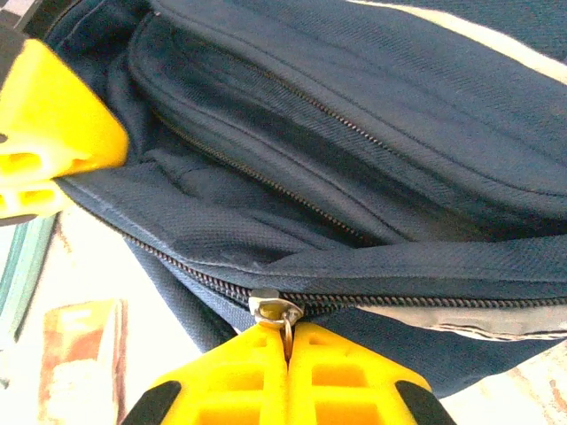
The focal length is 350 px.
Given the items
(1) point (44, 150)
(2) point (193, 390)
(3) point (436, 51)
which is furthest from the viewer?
(3) point (436, 51)

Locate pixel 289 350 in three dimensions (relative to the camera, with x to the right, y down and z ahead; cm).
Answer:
(0.1, 3.1, 7.8)

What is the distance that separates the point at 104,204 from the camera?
0.105 m

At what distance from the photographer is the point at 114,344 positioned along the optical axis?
26.5 centimetres

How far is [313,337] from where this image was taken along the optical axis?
0.083 meters

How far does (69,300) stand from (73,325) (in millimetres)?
22

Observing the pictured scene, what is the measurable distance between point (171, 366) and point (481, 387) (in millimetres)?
200

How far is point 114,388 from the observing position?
0.255 m

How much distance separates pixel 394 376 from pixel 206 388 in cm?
3.5

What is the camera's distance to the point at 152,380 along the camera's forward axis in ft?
0.815

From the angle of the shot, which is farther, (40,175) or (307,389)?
(40,175)

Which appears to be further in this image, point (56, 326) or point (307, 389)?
point (56, 326)

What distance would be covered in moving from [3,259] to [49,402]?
0.402ft

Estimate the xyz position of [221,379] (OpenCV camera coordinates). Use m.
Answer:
(-0.013, 0.035, 0.071)

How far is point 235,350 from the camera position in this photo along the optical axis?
0.252 feet

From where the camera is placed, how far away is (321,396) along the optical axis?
60 mm

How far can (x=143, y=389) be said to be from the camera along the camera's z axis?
24.8cm

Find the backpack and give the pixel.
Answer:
(399, 133)
